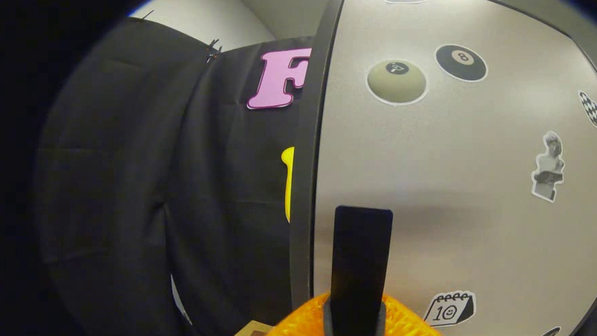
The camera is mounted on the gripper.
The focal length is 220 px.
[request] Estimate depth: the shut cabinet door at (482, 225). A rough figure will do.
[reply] 0.10 m.
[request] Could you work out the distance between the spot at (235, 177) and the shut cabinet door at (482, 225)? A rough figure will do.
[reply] 0.74 m.
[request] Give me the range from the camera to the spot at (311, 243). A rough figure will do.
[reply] 0.14 m.
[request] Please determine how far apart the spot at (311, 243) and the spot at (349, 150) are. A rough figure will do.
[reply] 0.07 m.
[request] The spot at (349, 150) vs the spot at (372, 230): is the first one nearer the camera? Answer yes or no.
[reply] No.
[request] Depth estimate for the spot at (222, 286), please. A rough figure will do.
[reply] 0.68 m.
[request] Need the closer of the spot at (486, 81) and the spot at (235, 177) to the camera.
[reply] The spot at (486, 81).
